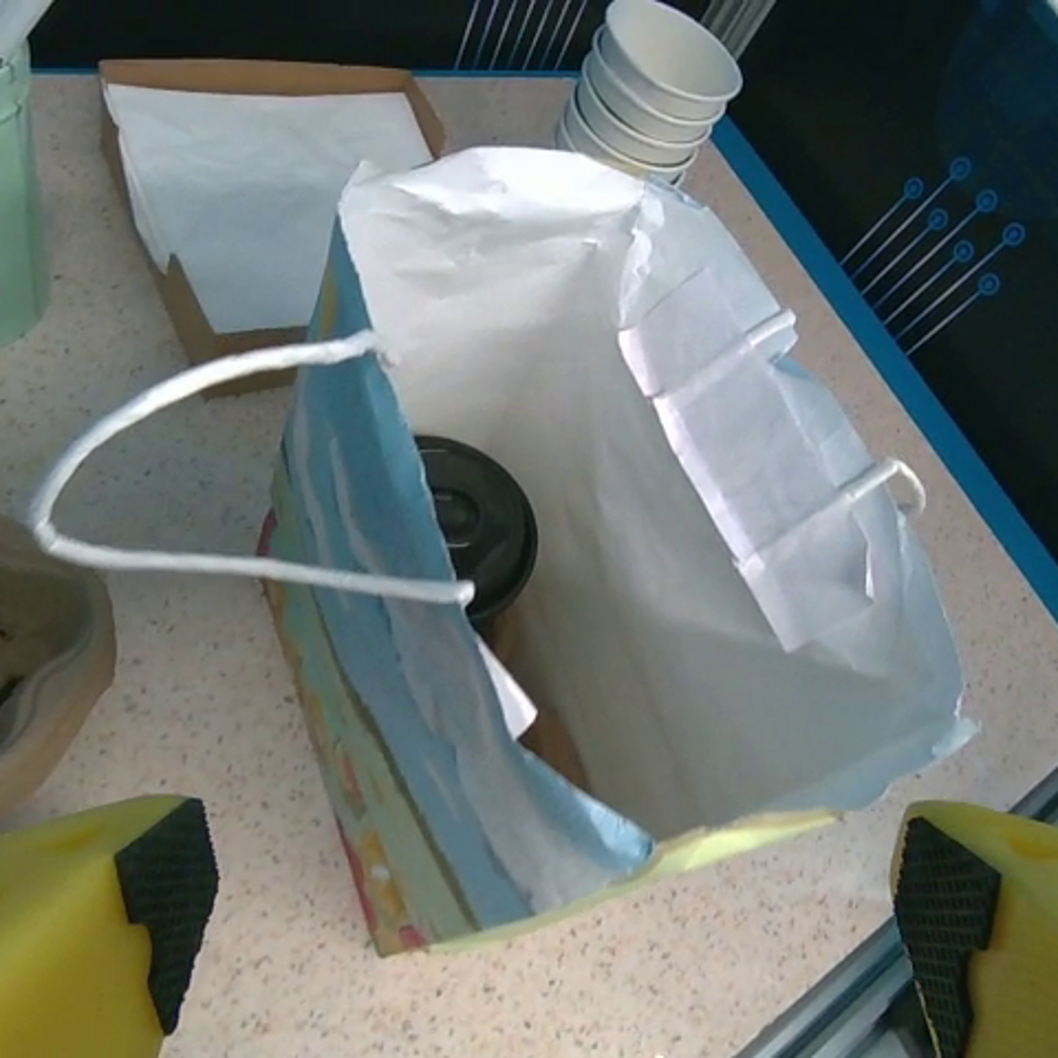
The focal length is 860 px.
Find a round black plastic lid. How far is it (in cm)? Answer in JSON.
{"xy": [479, 501], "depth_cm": 36.0}
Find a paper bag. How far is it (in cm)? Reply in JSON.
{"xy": [735, 638], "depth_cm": 30.6}
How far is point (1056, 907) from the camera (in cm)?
6.6
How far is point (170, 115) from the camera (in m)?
0.513
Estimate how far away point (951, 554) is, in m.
0.675
